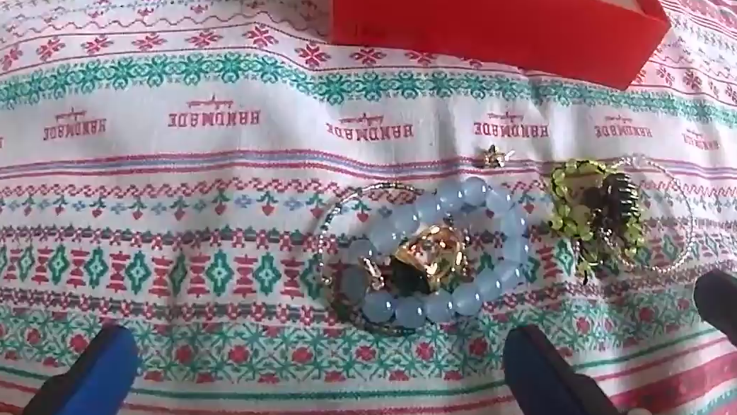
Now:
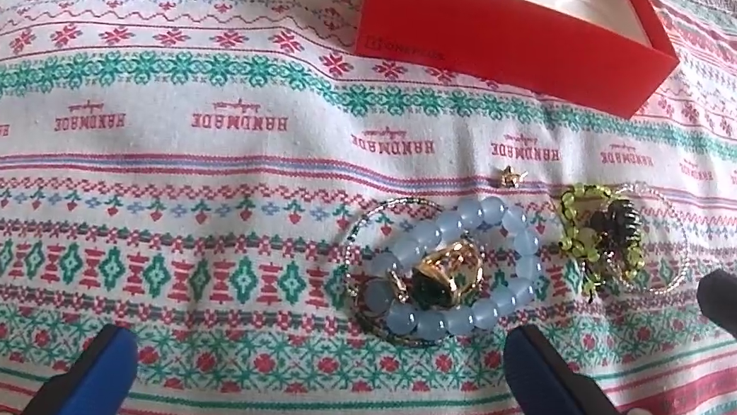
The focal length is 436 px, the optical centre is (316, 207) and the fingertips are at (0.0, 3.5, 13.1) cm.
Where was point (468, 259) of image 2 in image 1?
[451, 243]
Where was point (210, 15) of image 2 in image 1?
[186, 17]
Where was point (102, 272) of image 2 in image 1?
[87, 271]
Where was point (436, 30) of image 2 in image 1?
[413, 12]
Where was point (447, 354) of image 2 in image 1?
[428, 342]
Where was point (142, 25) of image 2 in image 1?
[121, 32]
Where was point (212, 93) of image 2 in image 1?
[187, 92]
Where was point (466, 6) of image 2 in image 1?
out of view
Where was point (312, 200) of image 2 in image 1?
[285, 190]
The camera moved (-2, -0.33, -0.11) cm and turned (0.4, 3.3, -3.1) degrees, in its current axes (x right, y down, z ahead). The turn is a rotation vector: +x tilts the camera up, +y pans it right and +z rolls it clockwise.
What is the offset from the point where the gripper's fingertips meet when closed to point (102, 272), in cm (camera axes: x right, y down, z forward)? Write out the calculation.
Same point in image 1: (87, 271)
Lens distortion: too large to triangulate
Depth by eye ≈ 15.3 cm
Right of the camera ≈ -8.3 cm
Down from the camera ≈ 2.5 cm
Offset = (right, down, depth) - fingertips = (-8.3, 2.5, 15.3) - (0.0, 3.5, 13.1) = (-8.3, -1.0, 2.2) cm
Would the fingertips close on that exact spot? no
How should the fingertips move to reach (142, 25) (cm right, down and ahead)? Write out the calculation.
Same point in image 1: (121, 32)
Lens distortion: too large to triangulate
Depth by eye ≈ 19.6 cm
Right of the camera ≈ -8.9 cm
Down from the camera ≈ -9.3 cm
Offset = (right, down, depth) - fingertips = (-8.9, -9.3, 19.6) - (0.0, 3.5, 13.1) = (-8.9, -12.8, 6.5) cm
Would the fingertips close on that exact spot? no
